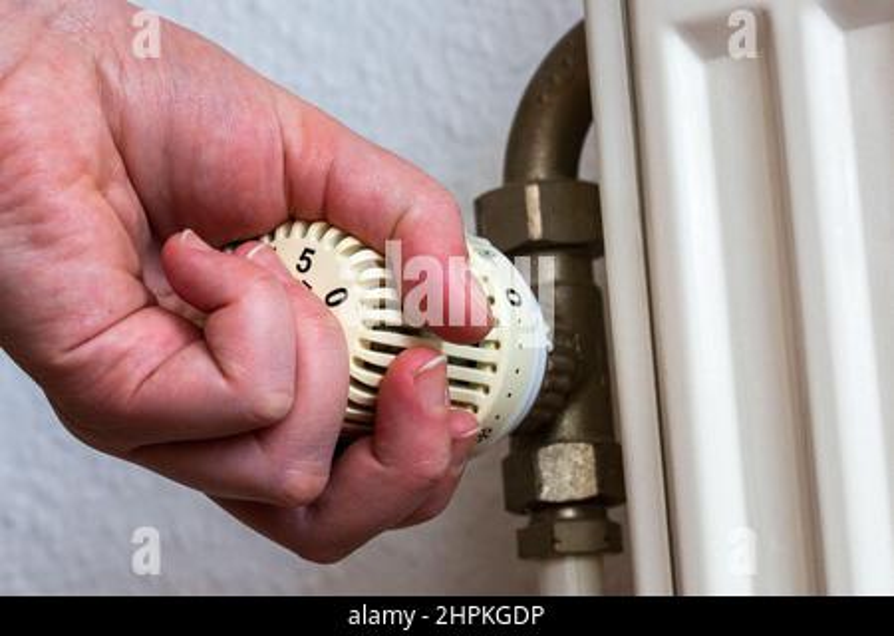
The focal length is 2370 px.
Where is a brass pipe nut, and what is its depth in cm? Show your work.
Pixel: (541, 215)
Endpoints: (477, 217), (598, 213)
Apparent span = √((598 - 477)² + (217 - 213)²) = 121 px
Physical span ≈ 3.3 cm
Depth = focal length × physical span / apparent span = 2370 × 3.3 / 121 = 64.6 cm
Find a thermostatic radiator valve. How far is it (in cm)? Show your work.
Pixel: (388, 332)
Endpoints: (261, 239), (541, 384)
Apparent span = √((541 - 261)² + (384 - 239)²) = 315 px
Physical span ≈ 7.1 cm
Depth = focal length × physical span / apparent span = 2370 × 7.1 / 315 = 53.4 cm
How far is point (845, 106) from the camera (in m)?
0.574
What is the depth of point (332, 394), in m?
0.507
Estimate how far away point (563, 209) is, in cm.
63.8
